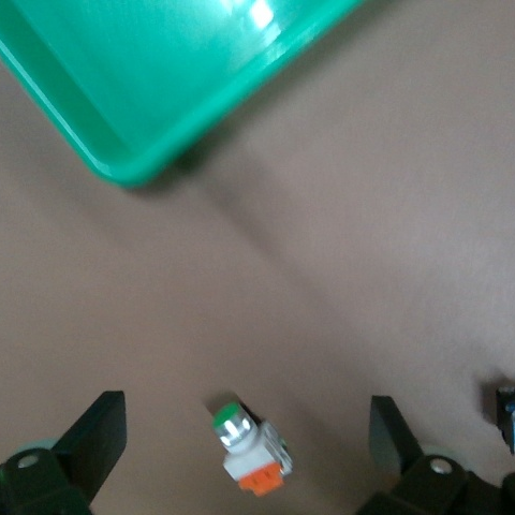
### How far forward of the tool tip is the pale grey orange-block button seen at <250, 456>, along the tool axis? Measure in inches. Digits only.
4.7

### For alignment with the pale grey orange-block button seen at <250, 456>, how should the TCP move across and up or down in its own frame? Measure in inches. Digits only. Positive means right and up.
(-0.3, -3.4)

